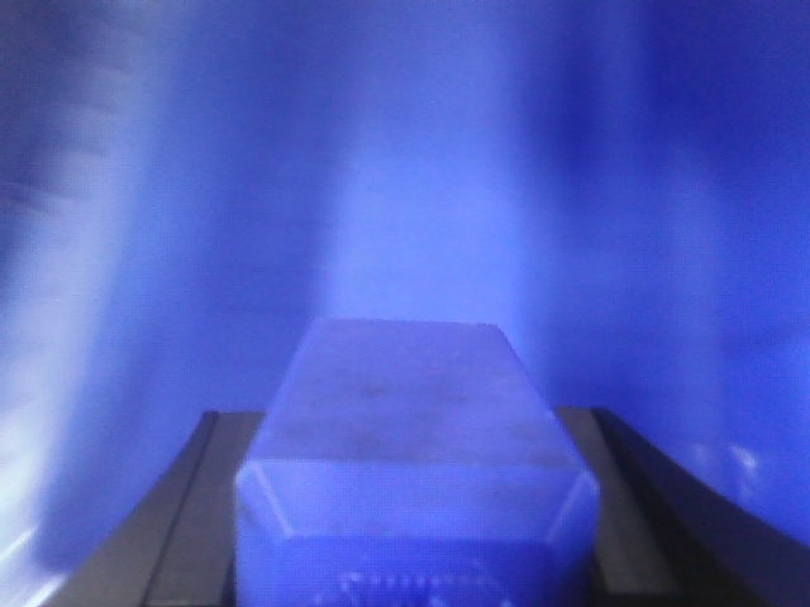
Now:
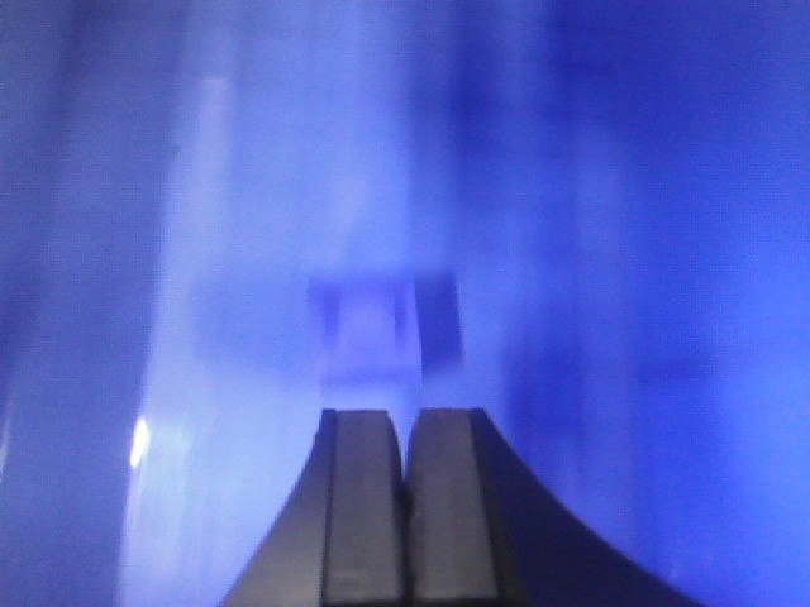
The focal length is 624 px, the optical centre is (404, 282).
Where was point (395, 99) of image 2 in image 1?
[473, 96]
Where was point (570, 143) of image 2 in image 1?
[633, 128]
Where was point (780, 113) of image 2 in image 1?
out of view
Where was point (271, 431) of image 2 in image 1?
hidden
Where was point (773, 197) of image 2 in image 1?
out of view
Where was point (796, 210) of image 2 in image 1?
out of view
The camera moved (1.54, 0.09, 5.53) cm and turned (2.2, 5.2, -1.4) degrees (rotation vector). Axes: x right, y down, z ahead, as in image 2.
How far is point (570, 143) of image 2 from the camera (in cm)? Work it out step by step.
Match in image 1: (633, 128)
Lens distortion: small
With the camera's turn undone = (633, 128) rotated by (-2.2, -5.2, 1.4) degrees = (572, 162)
Parallax in y = 162 - 143 = 19 px
Pixels from centre = 162 - 282 = -120 px
Depth = (focal length × move down - pixels from centre × move ahead) / parallax = (624 × 0.09 - (-120) × 5.53) / 19 = (56.16 - (-663.6)) / 19 = 719.76 / 19 = 37.9 cm
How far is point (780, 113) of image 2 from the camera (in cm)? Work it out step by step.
Match in image 1: out of view, so can't triangulate
Depth by eye ≈ 25.0 cm
